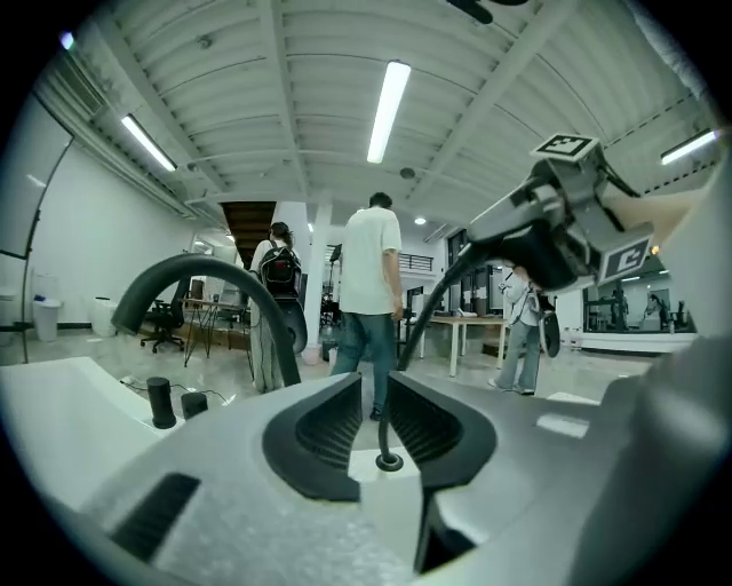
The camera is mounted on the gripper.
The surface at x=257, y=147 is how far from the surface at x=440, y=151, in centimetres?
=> 252.8
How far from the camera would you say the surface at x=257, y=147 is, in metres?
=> 1.762
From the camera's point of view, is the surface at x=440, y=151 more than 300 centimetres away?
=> No
